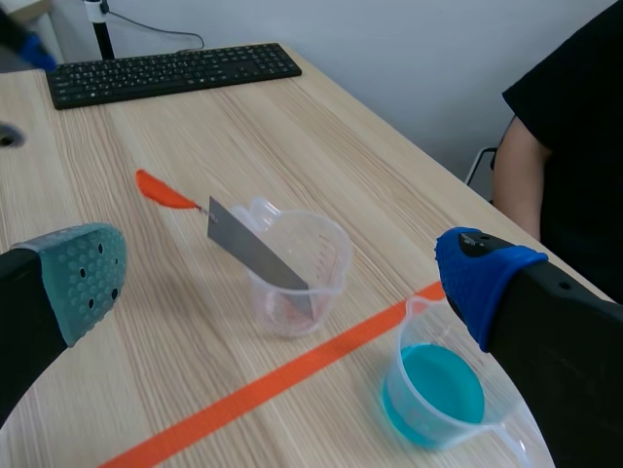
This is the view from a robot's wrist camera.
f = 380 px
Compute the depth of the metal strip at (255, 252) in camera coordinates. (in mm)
about 322 millimeters
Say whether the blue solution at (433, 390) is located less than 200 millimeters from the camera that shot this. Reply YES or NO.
NO
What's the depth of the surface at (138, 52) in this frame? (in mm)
about 878 millimeters
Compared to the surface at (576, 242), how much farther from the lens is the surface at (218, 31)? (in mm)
about 224 millimeters
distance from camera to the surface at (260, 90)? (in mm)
about 666 millimeters
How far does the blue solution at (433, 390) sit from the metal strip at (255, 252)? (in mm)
about 189 millimeters
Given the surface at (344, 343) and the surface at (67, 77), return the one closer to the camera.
the surface at (344, 343)
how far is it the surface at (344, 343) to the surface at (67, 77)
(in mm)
about 589 millimeters
